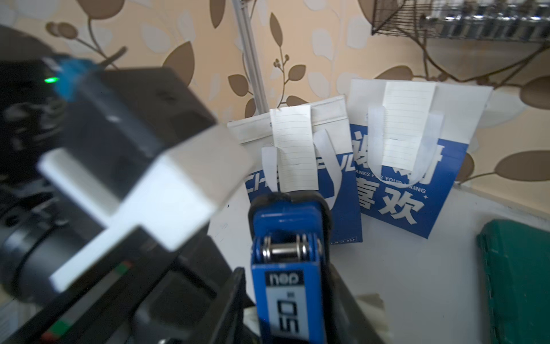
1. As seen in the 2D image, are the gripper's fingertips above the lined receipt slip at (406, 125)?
No.
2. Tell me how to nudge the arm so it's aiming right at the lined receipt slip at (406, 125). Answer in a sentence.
Pointing the fingers straight at the lined receipt slip at (406, 125) calls for a shift of 21.9 cm right and 0.0 cm up.
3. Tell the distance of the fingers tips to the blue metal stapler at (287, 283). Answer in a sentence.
The blue metal stapler at (287, 283) lies roughly 2.7 cm from the fingertips.
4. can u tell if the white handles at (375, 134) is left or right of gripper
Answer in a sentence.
The lateral correction needed for the white handles at (375, 134) is to the right.
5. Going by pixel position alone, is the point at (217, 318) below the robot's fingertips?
Yes.
